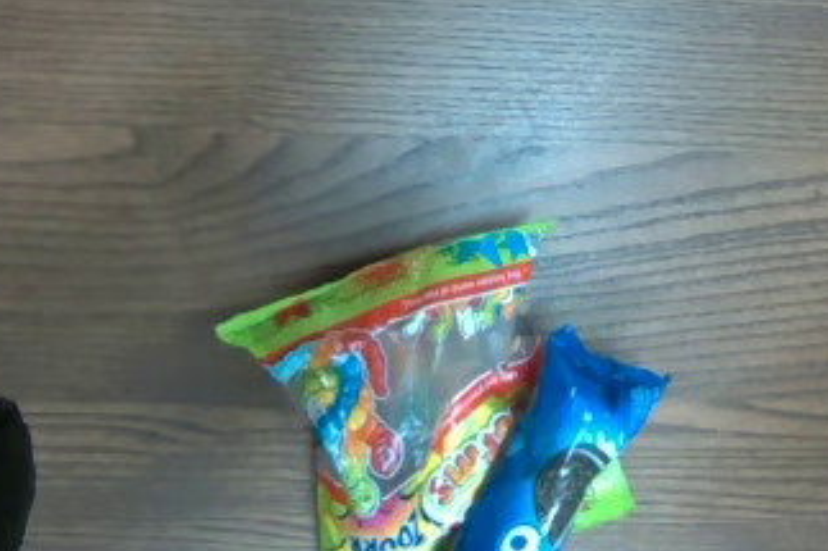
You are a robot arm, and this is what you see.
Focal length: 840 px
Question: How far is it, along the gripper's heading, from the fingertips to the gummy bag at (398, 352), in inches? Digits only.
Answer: 7.5

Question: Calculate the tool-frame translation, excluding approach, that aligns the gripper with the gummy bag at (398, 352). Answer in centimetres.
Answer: 2.3 left, 14.3 down

